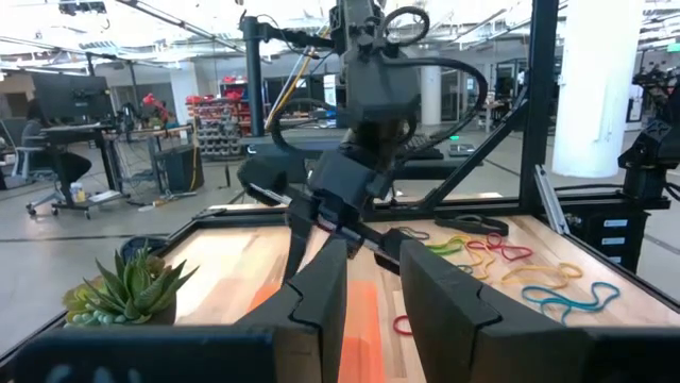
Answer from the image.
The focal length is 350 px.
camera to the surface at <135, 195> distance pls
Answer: 355.3 cm.
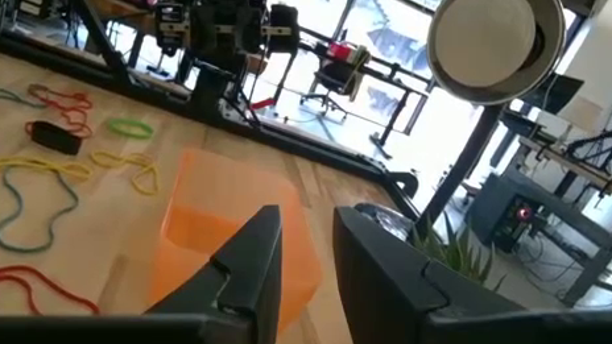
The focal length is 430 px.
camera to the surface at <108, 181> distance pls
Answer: 44.3 cm.
